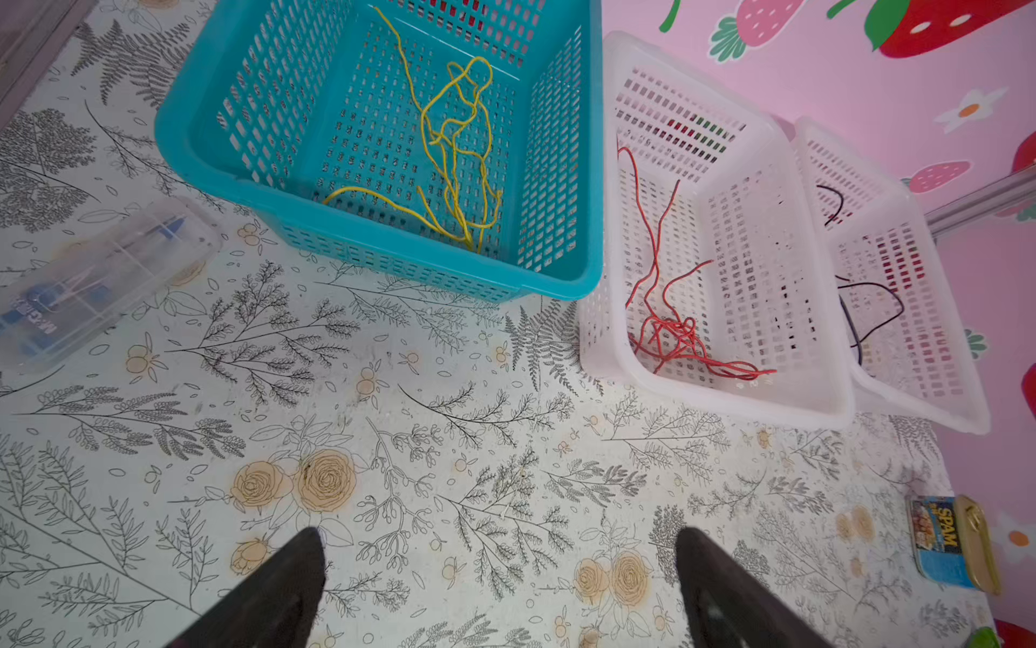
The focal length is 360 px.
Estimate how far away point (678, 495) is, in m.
0.36
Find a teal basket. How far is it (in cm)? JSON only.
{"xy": [289, 113], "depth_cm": 27.8}
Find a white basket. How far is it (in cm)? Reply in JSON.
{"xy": [696, 133], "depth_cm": 44.5}
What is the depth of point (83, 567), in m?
0.20
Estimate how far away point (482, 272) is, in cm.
22.3
